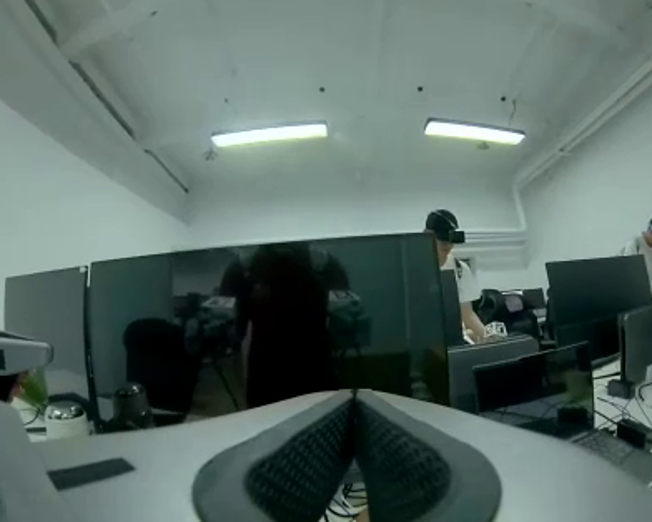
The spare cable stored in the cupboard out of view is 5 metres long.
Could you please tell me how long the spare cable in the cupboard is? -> The spare cable is 5 metres long.
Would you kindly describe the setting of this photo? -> It is an indoor office or lab-like room with pale walls and several screens.
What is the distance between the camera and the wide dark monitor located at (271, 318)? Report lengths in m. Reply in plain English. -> 0.35 meters.
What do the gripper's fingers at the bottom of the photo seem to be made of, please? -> Plastic or rubber
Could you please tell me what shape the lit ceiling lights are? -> Long and rectangular
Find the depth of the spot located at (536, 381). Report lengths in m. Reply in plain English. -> It's about 0.39 meters away.
